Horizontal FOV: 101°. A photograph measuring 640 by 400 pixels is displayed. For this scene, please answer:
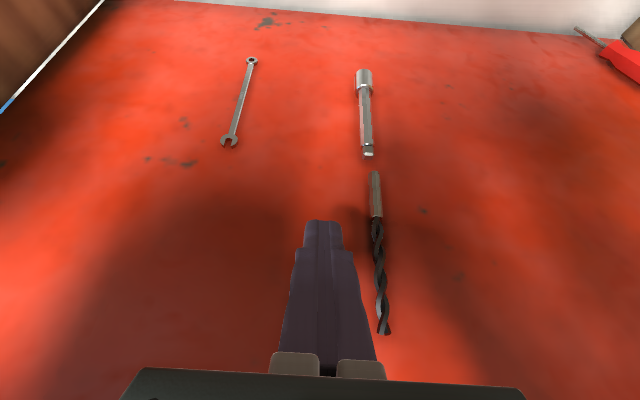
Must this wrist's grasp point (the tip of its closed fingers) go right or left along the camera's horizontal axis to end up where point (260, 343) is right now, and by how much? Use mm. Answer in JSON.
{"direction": "left", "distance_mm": 43}

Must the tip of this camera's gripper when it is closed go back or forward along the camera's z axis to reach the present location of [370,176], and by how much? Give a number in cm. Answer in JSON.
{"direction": "forward", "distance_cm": 8.1}

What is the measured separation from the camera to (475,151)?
0.283 meters

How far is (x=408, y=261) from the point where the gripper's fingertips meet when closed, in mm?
93

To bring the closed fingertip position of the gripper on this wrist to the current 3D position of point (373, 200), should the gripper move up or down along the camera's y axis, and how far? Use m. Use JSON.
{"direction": "up", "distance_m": 0.020}

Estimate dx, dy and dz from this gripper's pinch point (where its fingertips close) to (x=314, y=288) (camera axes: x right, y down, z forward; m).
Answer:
(-0.004, 0.013, -0.068)

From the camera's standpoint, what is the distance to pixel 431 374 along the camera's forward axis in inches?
7.07

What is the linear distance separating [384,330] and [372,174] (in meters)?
0.131

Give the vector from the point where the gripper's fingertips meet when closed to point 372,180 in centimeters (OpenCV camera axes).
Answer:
(4.7, -3.8, 7.7)

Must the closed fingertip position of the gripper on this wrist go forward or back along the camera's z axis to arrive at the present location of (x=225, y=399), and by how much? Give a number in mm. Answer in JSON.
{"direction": "back", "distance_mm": 117}

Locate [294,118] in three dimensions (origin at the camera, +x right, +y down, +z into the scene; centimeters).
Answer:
(-2.8, -9.0, 29.1)

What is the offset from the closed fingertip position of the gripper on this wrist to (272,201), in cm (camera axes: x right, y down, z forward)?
(-4.5, -1.9, 7.1)

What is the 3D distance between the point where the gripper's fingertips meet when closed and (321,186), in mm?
89

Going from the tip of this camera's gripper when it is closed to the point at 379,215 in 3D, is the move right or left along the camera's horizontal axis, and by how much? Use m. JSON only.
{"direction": "right", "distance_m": 0.049}

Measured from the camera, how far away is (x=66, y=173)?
0.788 feet

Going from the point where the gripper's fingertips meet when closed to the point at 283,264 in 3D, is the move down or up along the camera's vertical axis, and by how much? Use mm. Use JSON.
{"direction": "down", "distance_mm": 31}

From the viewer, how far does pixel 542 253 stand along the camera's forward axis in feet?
0.751

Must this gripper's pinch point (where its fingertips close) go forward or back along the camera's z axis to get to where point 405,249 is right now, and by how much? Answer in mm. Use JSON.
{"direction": "forward", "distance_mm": 56}
